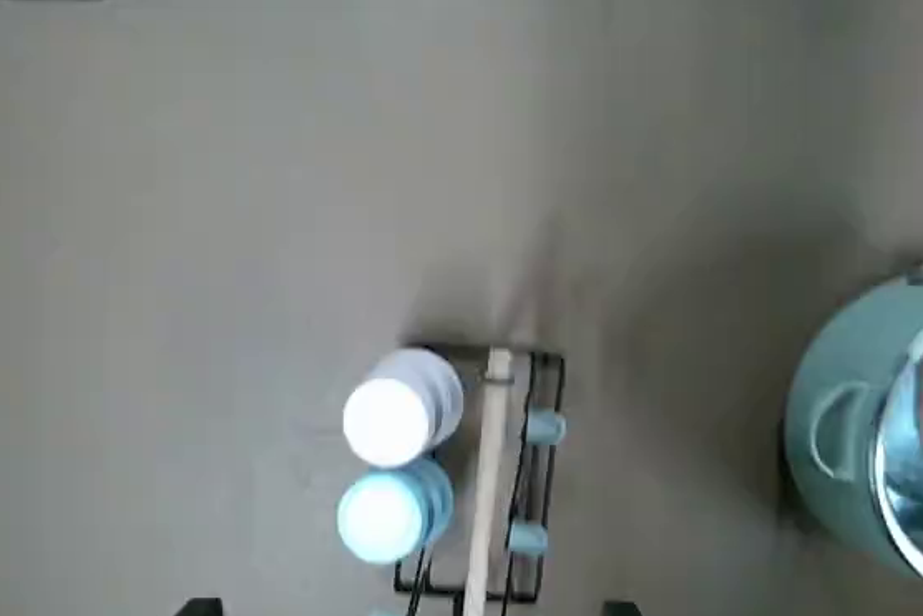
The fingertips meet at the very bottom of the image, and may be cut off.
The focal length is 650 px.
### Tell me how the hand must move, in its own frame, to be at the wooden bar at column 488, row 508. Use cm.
right 2.8 centimeters; down 4.8 centimeters; forward 24.4 centimeters

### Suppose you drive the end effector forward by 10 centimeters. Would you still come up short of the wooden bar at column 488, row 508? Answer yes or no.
yes

